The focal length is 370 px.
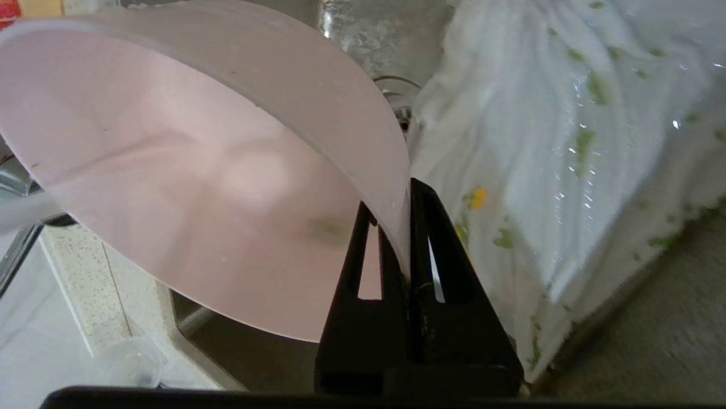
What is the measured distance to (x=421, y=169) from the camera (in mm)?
383
